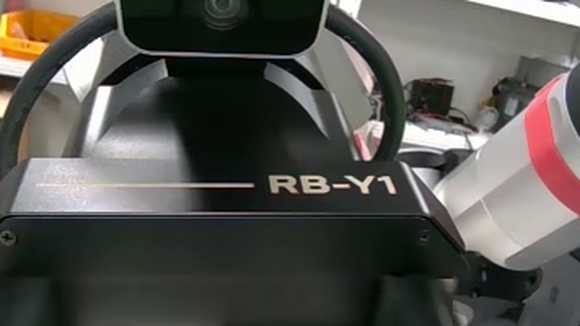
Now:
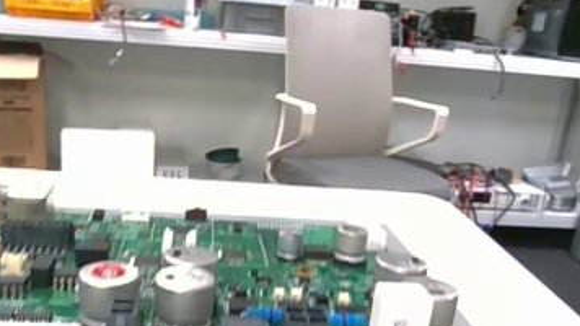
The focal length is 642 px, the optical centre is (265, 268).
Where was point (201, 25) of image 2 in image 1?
hidden
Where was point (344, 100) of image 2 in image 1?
hidden
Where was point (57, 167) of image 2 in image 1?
hidden
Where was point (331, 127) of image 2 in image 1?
hidden
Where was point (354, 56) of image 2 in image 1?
hidden
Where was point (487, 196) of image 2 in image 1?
hidden
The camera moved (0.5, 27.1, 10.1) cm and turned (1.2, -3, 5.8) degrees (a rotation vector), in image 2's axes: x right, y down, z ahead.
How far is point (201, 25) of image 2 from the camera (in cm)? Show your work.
In image 1: hidden, so can't triangulate
Estimated depth ≈ 256.9 cm
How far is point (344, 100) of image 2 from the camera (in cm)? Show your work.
In image 1: hidden, so can't triangulate
Estimated depth ≈ 217.7 cm
